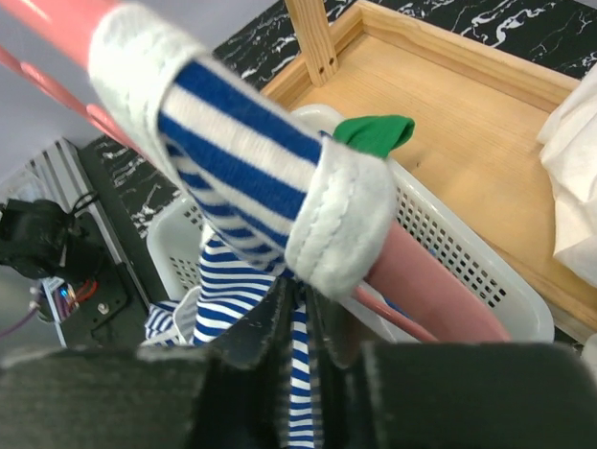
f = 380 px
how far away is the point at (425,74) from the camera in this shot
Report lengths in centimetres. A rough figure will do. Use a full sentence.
The distance from the camera to the point at (425,74) is 54 cm.
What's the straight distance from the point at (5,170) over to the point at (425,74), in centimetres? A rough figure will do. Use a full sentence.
A straight line from the point at (5,170) to the point at (425,74) would be 77 cm long.
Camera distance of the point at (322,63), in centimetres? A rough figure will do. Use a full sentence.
Relative to the camera, the point at (322,63) sits at a depth of 56 cm.
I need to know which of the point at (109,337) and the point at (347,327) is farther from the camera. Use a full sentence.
From the camera's viewpoint, the farther of the point at (109,337) and the point at (347,327) is the point at (109,337).
